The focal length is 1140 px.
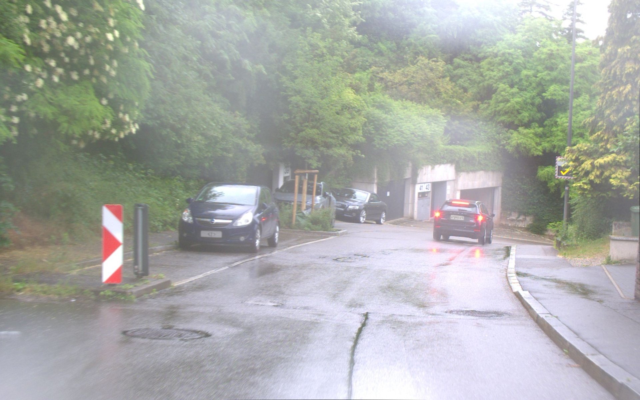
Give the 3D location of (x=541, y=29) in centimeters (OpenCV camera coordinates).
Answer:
(1404, -1039, 7175)

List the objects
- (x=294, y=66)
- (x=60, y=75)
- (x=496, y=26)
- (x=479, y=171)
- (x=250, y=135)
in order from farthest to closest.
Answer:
1. (x=496, y=26)
2. (x=479, y=171)
3. (x=294, y=66)
4. (x=250, y=135)
5. (x=60, y=75)

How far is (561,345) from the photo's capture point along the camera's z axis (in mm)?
11756

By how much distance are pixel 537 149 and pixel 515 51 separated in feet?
21.1

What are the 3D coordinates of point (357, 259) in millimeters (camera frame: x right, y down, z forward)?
(843, 1327, 24139)

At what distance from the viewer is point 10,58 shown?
52.9 feet

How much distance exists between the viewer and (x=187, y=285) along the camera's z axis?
16.3 metres

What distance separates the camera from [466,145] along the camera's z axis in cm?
6496

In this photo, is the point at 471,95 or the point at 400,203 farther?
the point at 471,95

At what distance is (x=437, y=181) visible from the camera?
62537mm

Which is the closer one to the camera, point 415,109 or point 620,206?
point 620,206

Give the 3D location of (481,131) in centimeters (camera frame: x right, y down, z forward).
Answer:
(994, -390, 6938)

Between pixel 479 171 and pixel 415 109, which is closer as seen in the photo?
pixel 415 109

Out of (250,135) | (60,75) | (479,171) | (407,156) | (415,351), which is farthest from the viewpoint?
(479,171)

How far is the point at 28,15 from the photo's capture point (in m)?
17.7

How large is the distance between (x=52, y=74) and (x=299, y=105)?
16.2m

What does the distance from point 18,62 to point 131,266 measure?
3.67 metres

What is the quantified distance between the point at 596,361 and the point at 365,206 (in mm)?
37384

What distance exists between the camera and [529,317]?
1429cm

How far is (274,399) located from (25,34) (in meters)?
10.7

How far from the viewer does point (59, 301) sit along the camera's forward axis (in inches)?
563

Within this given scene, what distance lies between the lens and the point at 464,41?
7411 cm

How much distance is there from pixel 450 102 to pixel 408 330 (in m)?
57.4
